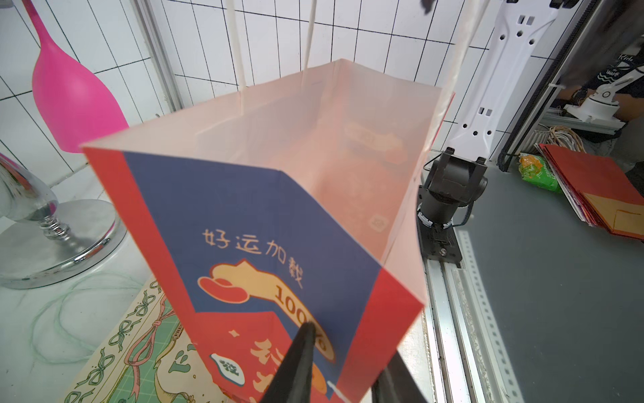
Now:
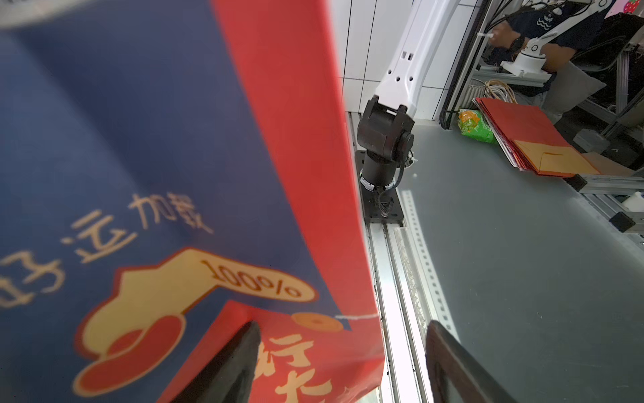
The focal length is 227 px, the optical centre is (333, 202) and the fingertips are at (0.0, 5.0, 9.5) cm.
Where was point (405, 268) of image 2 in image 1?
[463, 312]
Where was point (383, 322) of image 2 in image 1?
[441, 362]
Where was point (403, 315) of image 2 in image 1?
[462, 359]
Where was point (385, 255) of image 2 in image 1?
[443, 294]
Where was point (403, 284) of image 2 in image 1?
[462, 328]
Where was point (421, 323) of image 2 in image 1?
[482, 372]
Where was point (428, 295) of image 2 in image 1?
[489, 344]
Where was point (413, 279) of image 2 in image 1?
[472, 325]
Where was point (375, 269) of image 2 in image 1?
[433, 307]
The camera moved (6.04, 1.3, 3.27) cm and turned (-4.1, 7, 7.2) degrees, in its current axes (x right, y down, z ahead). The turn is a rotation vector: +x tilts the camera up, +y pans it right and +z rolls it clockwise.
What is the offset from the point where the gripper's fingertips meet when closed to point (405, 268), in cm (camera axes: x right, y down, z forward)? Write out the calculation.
Same point in image 1: (463, 312)
Lens distortion: small
Corrected for the turn = (463, 312) rotated by (4.1, -7, -7.2) degrees = (436, 273)
Disparity in x = 436 − 405 = 31 px
Pixels from centre = 436 − 333 = 103 px
Depth = (focal length × move right − pixels from centre × move ahead) ÷ disparity = (227 × 6.04 − 103 × 3.27) ÷ 31 = (1371.08 − 336.81) ÷ 31 = 1034.27 ÷ 31 = 33.4 cm
Right of the camera ≈ 10.6 cm
Down from the camera ≈ 9.2 cm
Offset = (right, down, depth) − fingertips = (10.6, 9.2, 33.4) − (0.0, 5.0, 9.5) = (10.6, 4.2, 23.9) cm
Between the fingers? no
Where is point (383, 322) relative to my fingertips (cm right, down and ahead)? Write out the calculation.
Same point in image 1: (441, 362)
Lens distortion: small
Corrected for the turn = (441, 362) rotated by (4.1, -7, -7.2) degrees = (421, 320)
Disparity in x = 421 − 383 = 38 px
Pixels from centre = 421 − 333 = 88 px
Depth = (focal length × move right − pixels from centre × move ahead) ÷ disparity = (227 × 6.04 − 88 × 3.27) ÷ 38 = (1371.08 − 287.76) ÷ 38 = 1083.32 ÷ 38 = 28.5 cm
Right of the camera ≈ 6.2 cm
Down from the camera ≈ 14.1 cm
Offset = (right, down, depth) − fingertips = (6.2, 14.1, 28.5) − (0.0, 5.0, 9.5) = (6.2, 9.1, 19.0) cm
Between the fingers? no
